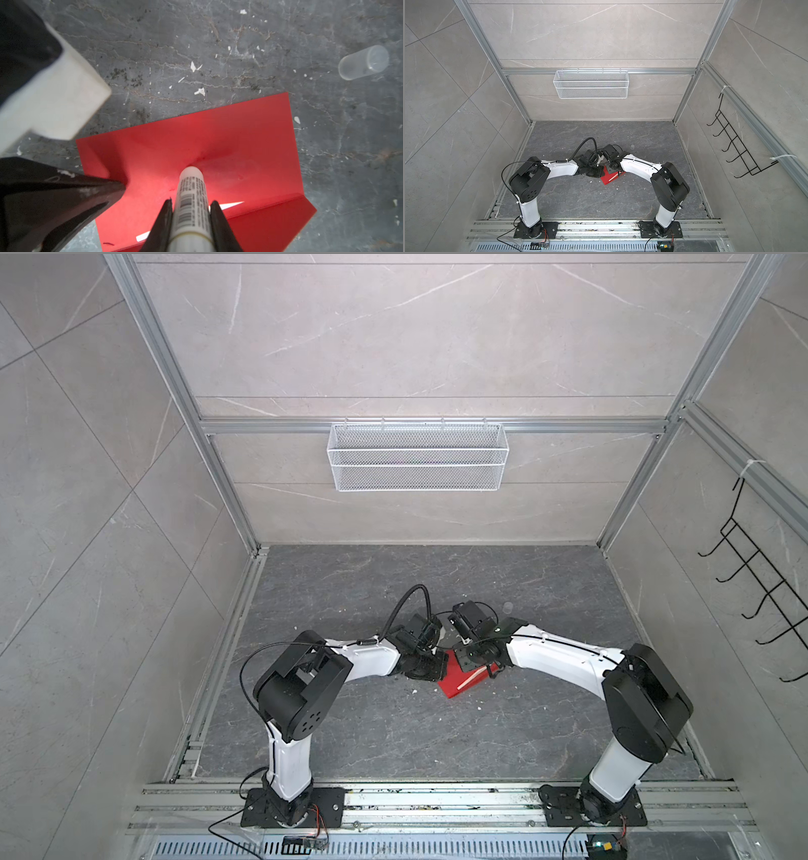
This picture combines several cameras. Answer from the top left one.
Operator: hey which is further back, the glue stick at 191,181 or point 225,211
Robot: Point 225,211
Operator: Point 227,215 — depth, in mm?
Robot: 150mm
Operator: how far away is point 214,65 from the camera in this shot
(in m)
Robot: 0.146m
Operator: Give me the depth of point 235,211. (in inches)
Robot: 6.0in
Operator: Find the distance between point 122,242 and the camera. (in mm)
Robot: 141mm
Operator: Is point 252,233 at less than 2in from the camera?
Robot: No
